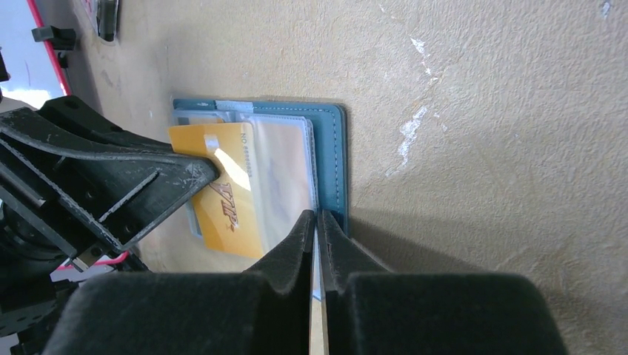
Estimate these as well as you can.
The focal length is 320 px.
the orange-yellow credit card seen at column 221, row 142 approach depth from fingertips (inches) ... 2
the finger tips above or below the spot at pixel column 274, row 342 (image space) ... above
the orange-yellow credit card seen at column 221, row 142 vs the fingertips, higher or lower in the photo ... higher
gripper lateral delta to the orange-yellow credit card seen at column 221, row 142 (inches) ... left 2
